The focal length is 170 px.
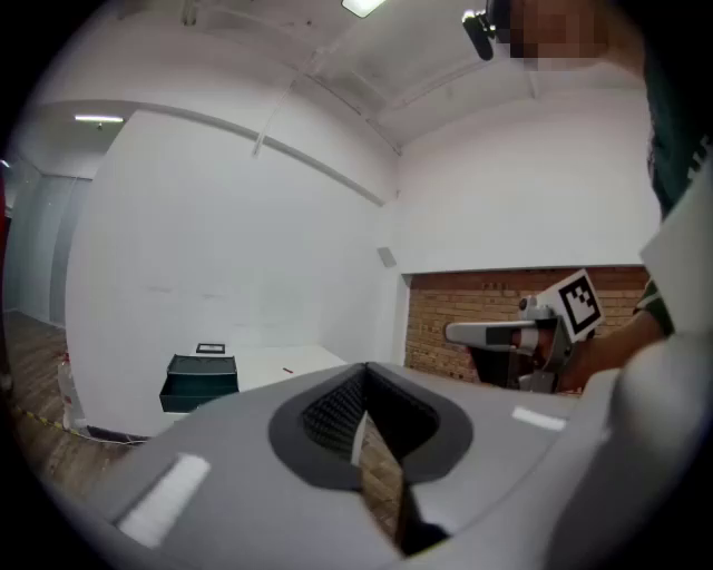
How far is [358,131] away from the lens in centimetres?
138.8

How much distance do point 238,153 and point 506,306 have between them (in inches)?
84.37

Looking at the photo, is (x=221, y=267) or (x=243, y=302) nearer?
(x=221, y=267)

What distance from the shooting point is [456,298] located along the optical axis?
1314mm

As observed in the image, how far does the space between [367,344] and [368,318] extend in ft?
0.80

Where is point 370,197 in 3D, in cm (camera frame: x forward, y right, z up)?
(155.0, 12.6, 85.1)

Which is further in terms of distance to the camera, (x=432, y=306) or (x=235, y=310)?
(x=432, y=306)

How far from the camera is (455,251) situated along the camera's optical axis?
1238mm

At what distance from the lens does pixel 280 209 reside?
1006mm

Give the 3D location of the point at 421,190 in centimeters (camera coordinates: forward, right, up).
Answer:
(154.2, 66.0, 95.7)

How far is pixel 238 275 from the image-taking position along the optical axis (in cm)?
85.0

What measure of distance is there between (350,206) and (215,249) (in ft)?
3.57

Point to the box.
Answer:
(201, 381)

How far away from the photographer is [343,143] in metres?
1.27

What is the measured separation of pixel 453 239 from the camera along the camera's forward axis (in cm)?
125.2

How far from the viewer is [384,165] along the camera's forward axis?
1.65 meters

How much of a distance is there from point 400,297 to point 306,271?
925 millimetres

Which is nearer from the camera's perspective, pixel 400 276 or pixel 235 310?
pixel 235 310
